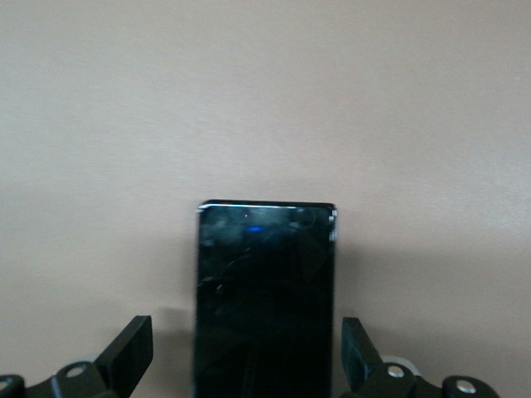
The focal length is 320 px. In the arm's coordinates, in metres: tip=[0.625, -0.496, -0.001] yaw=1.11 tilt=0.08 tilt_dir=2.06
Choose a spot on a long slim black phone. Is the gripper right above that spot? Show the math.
Long slim black phone: pixel (265, 298)
Going straight down, the gripper lands at: (247, 324)
Offset right in the picture ≈ 0.009 m
Offset up in the picture ≈ 0.016 m
Picture right, in the arm's axes = (cos(yaw), sin(yaw)) = (cos(1.11), sin(1.11)) = (0.445, 0.896)
Picture up, in the arm's axes = (-sin(yaw), cos(yaw)) = (-0.896, 0.445)
Move = offset right * picture right + offset up * picture up = 0.009 * (0.445, 0.896) + 0.016 * (-0.896, 0.445) = (-0.010, 0.015) m
Goal = tip + move = (0.625, -0.496) + (-0.010, 0.015) = (0.615, -0.481) m
Length of the move = sqrt((-0.010)^2 + 0.015^2) = 0.018 m
Lined up (within 0.02 m)? 0.018 < 0.02, so yes
